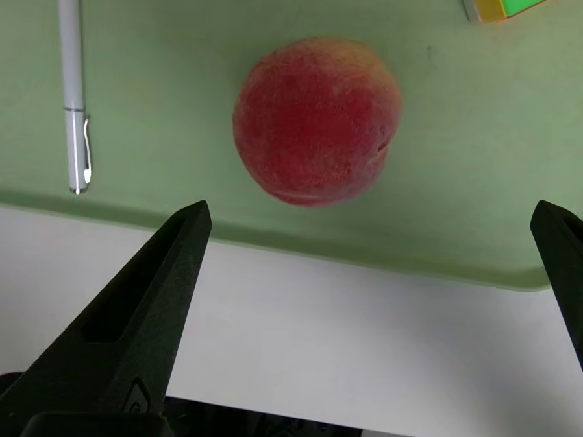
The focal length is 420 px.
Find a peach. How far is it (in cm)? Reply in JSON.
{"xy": [317, 121], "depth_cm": 15.2}
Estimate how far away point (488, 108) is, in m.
0.210
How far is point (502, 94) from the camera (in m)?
0.207
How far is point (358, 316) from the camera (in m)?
0.266
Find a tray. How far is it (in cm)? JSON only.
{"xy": [466, 224], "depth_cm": 23.5}
